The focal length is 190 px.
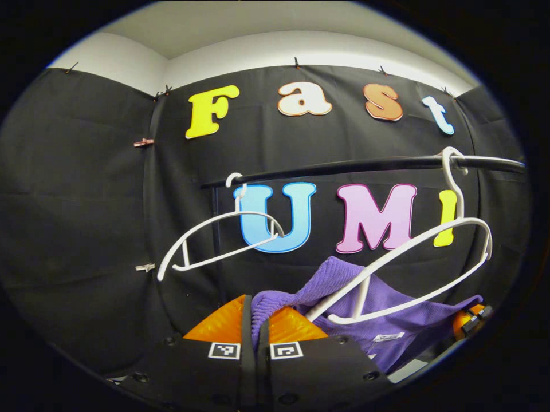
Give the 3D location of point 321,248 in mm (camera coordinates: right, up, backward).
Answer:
(182, -181, -672)

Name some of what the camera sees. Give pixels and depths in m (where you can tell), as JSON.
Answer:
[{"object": "thin black upright post", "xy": [216, 240], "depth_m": 0.454}, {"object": "plain white wall strip", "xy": [289, 48]}]

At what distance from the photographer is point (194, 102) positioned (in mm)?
709

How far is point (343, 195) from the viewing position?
2.116 feet

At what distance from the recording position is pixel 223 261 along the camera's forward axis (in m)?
0.736

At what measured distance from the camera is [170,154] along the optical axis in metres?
0.738

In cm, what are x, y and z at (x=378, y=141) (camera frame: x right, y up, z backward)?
(42.7, 29.4, -61.3)

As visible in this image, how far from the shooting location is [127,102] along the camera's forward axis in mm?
557

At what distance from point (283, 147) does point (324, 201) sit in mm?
277

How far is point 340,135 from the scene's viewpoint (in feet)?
2.104

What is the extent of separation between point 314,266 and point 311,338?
25.66 inches

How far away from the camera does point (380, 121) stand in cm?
60.3

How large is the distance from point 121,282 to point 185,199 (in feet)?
1.906

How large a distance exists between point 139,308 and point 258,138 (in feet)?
3.715

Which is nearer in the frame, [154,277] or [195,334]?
[195,334]

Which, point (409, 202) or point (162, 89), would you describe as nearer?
point (409, 202)

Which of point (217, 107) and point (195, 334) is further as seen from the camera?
point (217, 107)

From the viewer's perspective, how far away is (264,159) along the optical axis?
2.247 ft
